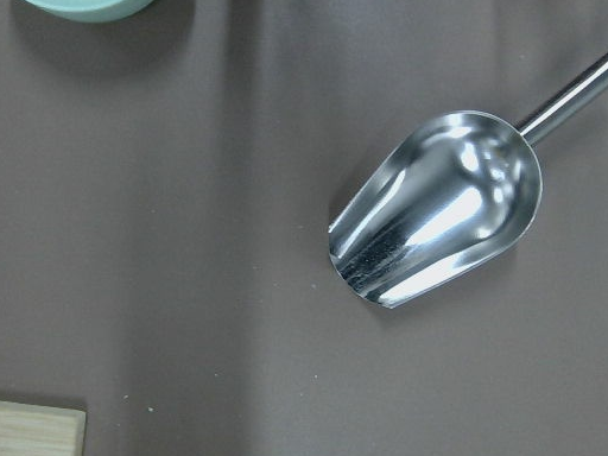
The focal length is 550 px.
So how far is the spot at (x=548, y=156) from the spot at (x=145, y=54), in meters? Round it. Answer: 0.30 meters
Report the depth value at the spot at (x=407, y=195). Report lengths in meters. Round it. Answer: 0.37 meters
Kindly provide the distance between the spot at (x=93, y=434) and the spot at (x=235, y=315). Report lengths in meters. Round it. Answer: 0.13 meters
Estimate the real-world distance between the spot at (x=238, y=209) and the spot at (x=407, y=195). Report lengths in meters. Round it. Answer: 0.12 meters
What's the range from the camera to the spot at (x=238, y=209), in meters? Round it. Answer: 0.40 meters
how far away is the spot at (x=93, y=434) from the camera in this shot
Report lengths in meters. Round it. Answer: 0.38 meters
